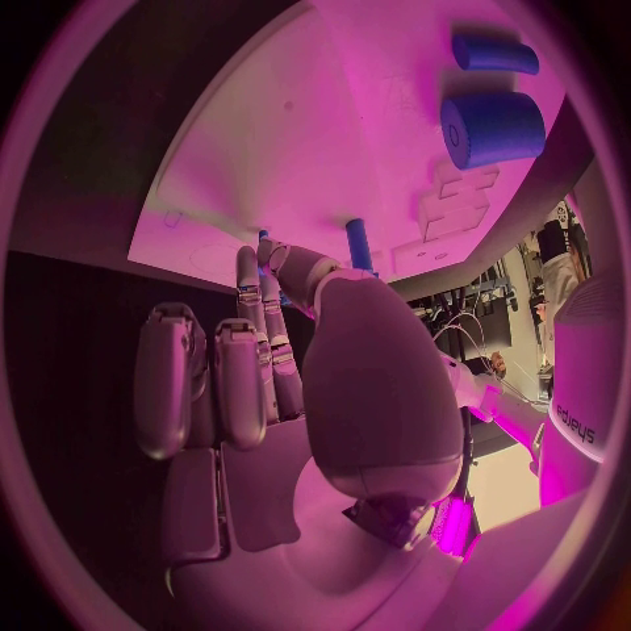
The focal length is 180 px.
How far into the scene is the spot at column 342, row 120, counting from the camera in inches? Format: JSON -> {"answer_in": 2.7}
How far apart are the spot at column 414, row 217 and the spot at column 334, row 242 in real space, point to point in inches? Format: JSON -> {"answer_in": 3.5}
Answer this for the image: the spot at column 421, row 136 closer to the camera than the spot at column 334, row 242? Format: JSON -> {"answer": true}
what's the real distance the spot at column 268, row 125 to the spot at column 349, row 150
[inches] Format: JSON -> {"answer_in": 1.9}
